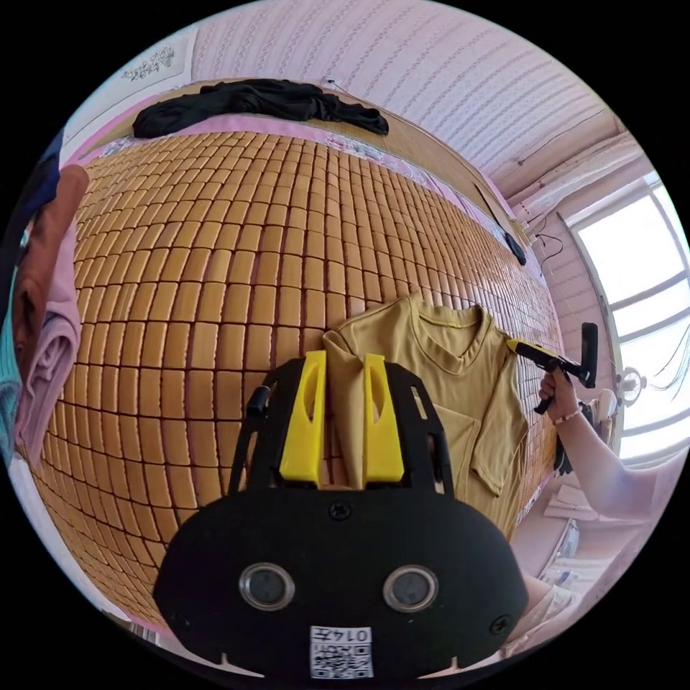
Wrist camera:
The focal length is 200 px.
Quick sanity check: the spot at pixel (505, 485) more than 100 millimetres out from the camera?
Yes
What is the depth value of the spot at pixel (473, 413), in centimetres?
29.3
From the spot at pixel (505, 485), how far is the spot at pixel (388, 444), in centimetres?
47.4
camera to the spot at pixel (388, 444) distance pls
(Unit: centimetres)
7.0
